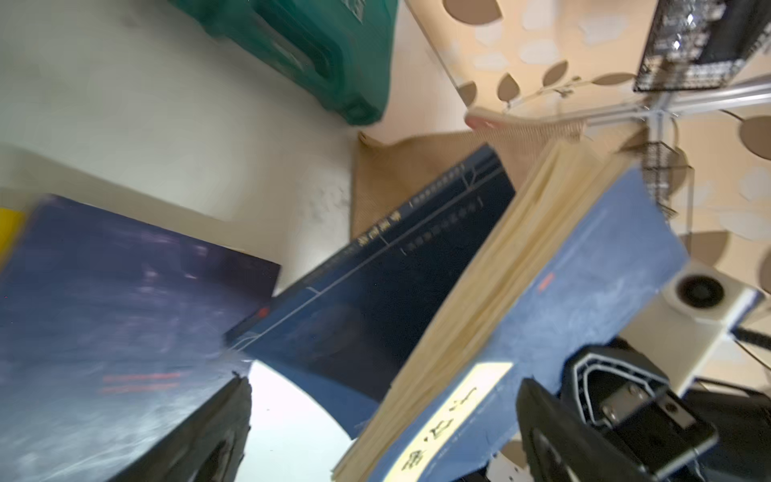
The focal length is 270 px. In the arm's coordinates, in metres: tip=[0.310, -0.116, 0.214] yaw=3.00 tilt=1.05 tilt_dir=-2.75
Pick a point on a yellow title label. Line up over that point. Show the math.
Yellow title label: pixel (486, 374)
Going straight down, the gripper lands at: (186, 316)
Gap right in the picture ≈ 0.043 m
Gap up in the picture ≈ -0.005 m
Picture right, in the arm's axes = (cos(yaw), sin(yaw)) = (cos(3.00), sin(3.00)) = (-0.990, 0.141)
Picture up, in the arm's axes = (-sin(yaw), cos(yaw)) = (-0.141, -0.990)
Move = gap right × picture right + gap up × picture up = 0.043 × (-0.990, 0.141) + (-0.005) × (-0.141, -0.990) = (-0.042, 0.011) m
Target = tip + move = (0.310, -0.116) + (-0.042, 0.011) = (0.268, -0.105) m
Distance to move = √((-0.042)² + 0.011²) = 0.043 m
Lined up before moving (within 0.02 m)? 0.043 ≥ 0.02, so no
